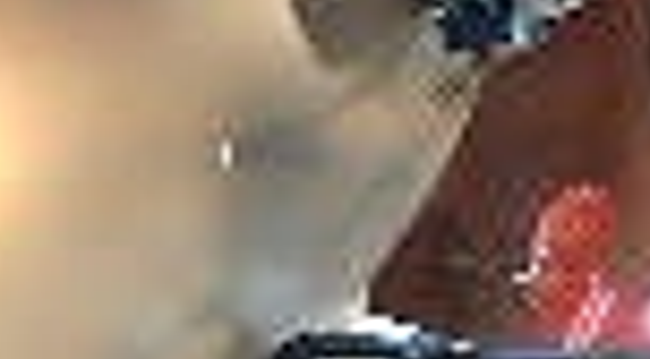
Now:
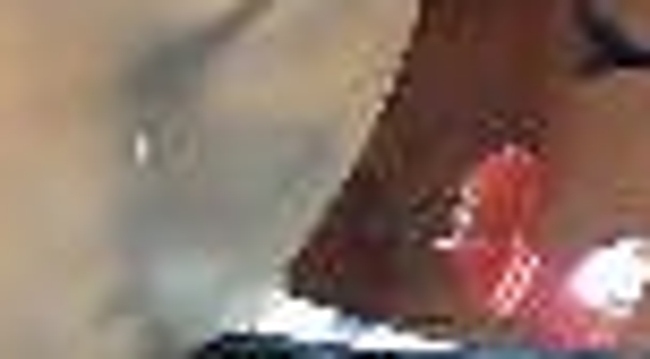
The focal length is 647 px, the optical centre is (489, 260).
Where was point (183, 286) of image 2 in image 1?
[263, 295]
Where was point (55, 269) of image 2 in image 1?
[138, 270]
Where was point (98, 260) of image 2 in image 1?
[178, 264]
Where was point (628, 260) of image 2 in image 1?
out of view
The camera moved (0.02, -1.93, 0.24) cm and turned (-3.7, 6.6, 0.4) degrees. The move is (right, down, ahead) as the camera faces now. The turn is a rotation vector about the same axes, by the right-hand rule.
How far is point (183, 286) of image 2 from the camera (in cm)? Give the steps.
Match in image 1: (263, 295)
Lens distortion: too large to triangulate
Depth: about 42.2 cm
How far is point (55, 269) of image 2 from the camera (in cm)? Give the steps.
Match in image 1: (138, 270)
Lens distortion: too large to triangulate
Depth: about 33.0 cm
